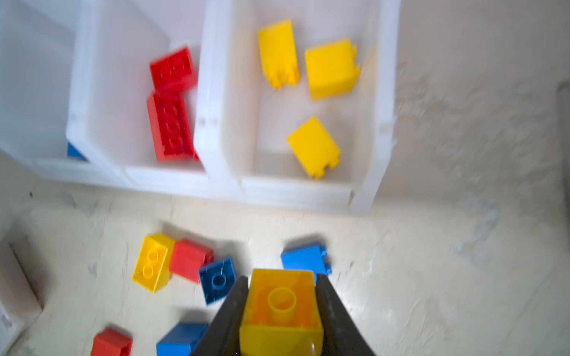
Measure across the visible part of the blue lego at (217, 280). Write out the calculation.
Actual size ≈ 3.2 cm
Opposite edges: (201, 285), (235, 276)
Apparent size = √((235 − 201)² + (285 − 276)²) = 35 px
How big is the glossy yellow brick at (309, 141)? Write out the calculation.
Actual size ≈ 4.0 cm
Opposite edges: (299, 127), (327, 167)
Apparent size = √((327 − 299)² + (167 − 127)²) = 49 px
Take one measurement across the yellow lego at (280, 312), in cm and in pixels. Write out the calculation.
Actual size ≈ 2.7 cm
Opposite edges: (243, 312), (318, 312)
Apparent size = 318 − 243 = 75 px
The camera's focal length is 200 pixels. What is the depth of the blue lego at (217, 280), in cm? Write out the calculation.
Depth = focal length × actual size / apparent size = 200 × 3.2 / 35 = 18.3 cm
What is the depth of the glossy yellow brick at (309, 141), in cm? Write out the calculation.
Depth = focal length × actual size / apparent size = 200 × 4.0 / 49 = 16.3 cm
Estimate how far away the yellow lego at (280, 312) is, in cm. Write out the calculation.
Depth = focal length × actual size / apparent size = 200 × 2.7 / 75 = 7.2 cm
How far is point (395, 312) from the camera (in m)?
0.185
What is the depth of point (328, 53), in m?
0.171
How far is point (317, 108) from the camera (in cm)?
20.2
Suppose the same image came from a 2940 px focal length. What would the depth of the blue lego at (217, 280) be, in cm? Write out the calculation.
Depth = focal length × actual size / apparent size = 2940 × 3.2 / 35 = 268.8 cm
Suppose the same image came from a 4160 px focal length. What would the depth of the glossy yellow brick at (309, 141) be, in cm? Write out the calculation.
Depth = focal length × actual size / apparent size = 4160 × 4.0 / 49 = 339.6 cm
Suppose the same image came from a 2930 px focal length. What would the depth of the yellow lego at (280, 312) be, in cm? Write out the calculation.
Depth = focal length × actual size / apparent size = 2930 × 2.7 / 75 = 105.5 cm
